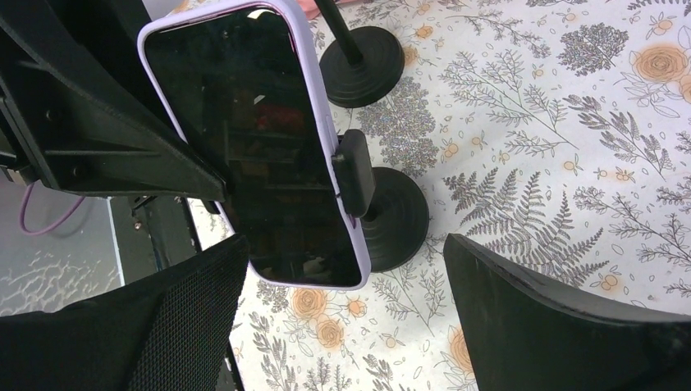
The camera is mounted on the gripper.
Query: I need to know which is nearer the camera, point 590,145 or point 219,139.
Result: point 219,139
Query: I need to know which is nearer the camera, point 501,375 or point 235,196.
Result: point 501,375
Query: I need to know which is nearer the camera, point 212,102 or point 130,252.
Result: point 212,102
Query: camera to point 431,65 distance pls
In inches, please.
Result: 16.4
Query: If you stretched a string from point 501,375 straight to point 219,139, how long would it be? In inches, please.
Result: 5.7
Query: Checking: how far is point 130,252 from point 235,196? In inches, please.
Result: 16.0
